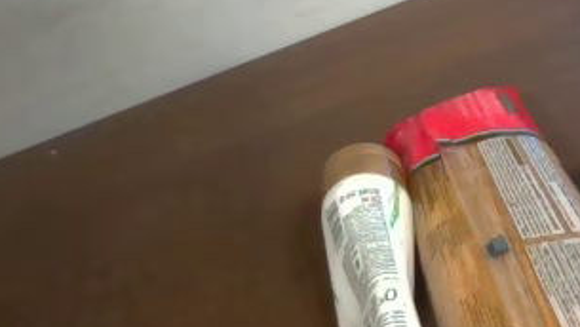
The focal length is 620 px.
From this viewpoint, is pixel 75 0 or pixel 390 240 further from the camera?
pixel 75 0

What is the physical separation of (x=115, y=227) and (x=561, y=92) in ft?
1.119

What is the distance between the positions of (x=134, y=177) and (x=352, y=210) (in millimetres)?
291

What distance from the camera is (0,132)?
0.708m

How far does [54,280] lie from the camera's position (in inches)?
18.26

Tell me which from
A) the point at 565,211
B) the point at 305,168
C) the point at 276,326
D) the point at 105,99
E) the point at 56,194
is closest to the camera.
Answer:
the point at 565,211

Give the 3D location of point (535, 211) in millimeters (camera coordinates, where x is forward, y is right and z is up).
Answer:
(278, 110, -21)

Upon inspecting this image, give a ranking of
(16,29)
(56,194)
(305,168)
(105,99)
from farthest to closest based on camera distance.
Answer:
(105,99), (16,29), (56,194), (305,168)

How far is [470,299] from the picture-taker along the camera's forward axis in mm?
261

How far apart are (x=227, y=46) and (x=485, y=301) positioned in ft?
1.471

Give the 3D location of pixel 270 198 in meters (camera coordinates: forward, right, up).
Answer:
(0.434, -0.013, -0.024)

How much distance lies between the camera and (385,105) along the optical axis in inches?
18.48

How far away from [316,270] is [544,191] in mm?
135

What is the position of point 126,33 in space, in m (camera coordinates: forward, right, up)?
(0.633, -0.169, 0.136)

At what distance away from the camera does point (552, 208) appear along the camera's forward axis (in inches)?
10.93

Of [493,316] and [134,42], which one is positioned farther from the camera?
[134,42]

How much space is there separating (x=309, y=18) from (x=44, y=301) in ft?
1.173

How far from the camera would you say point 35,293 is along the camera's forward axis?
0.461 meters

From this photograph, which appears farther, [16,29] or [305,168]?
[16,29]

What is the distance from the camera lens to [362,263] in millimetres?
281

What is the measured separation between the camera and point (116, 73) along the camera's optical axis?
66.1 centimetres

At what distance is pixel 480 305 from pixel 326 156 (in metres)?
0.208

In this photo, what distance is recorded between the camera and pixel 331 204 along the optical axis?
1.044 ft
